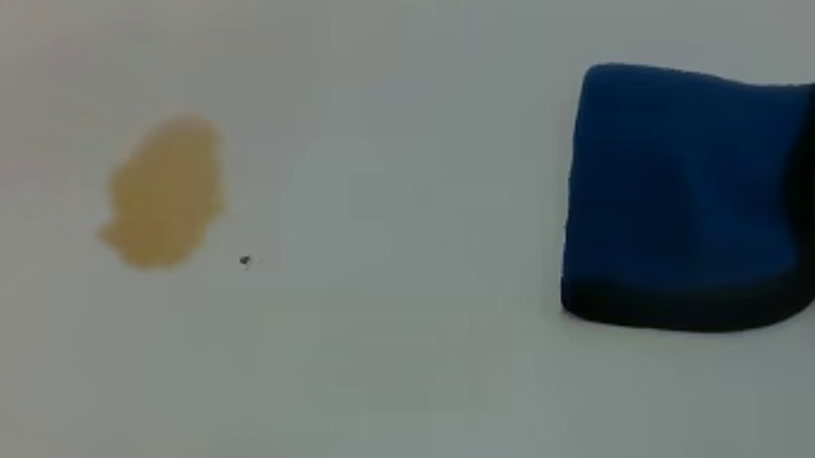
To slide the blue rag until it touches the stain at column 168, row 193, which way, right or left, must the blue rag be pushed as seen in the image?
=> Left
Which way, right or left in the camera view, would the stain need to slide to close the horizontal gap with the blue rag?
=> Right
